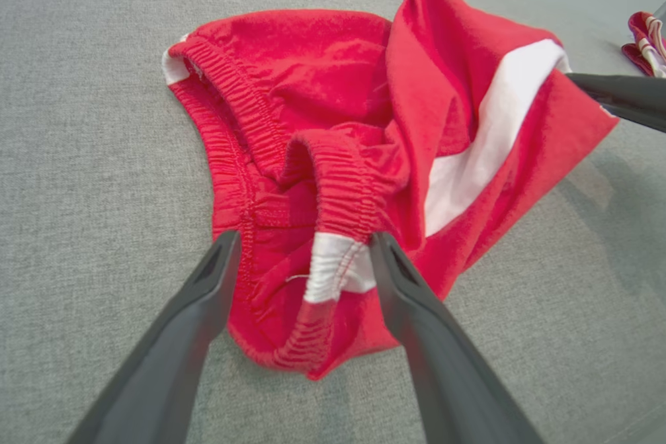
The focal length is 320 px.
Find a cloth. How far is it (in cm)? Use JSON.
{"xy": [344, 96], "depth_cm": 17.7}
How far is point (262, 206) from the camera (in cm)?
14.3
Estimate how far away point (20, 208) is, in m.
0.136
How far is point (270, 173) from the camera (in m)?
0.158
